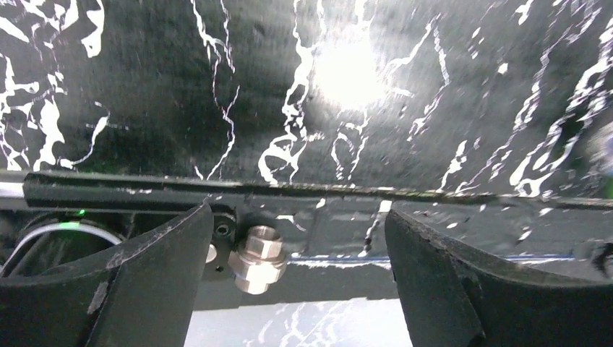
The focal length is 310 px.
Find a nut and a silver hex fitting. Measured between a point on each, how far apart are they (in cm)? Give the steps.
Nut: pixel (264, 240), depth ≈ 21.7 cm
Silver hex fitting: pixel (258, 258), depth ≈ 21.4 cm
Offset across the image ≈ 1.3 cm
Depth offset = 21.7 - 21.4 = 0.3 cm
Total distance = √(offset across the image² + depth offset²) = √(1.3² + 0.3²) = 1.3 cm
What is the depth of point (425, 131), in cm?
21.3
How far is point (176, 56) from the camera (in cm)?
16.0
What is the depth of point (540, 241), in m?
0.313
